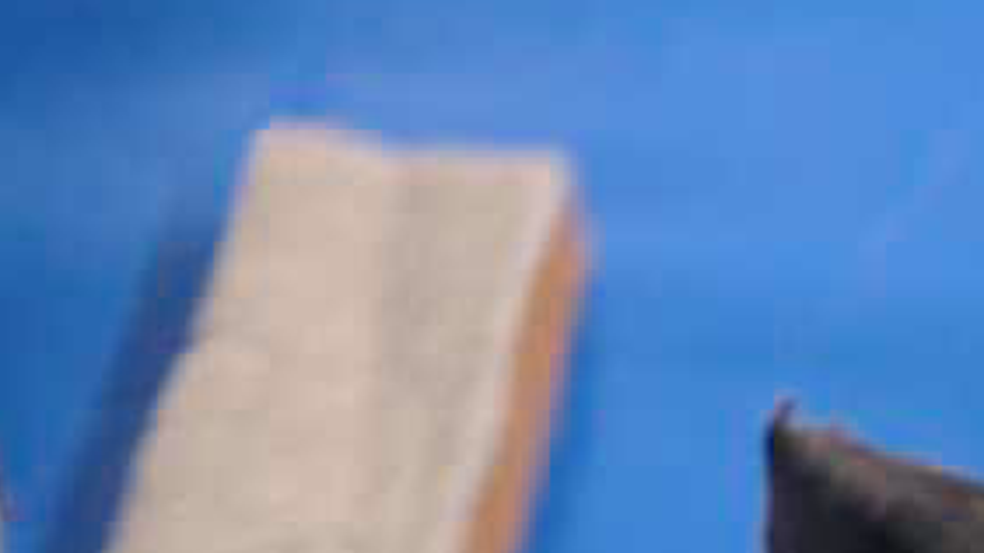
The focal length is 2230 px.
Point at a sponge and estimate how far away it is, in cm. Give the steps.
Location: (330, 446)
Endpoints: (160, 392), (536, 491)
Size in pixels = √((536 − 160)² + (491 − 392)²) = 389 px
Physical size ≈ 6.5 cm
Distance = focal length × physical size ÷ size in pixels = 2230 × 6.5 ÷ 389 = 37.3 cm
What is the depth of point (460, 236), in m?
0.38
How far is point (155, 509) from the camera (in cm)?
35.3
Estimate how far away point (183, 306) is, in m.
0.41
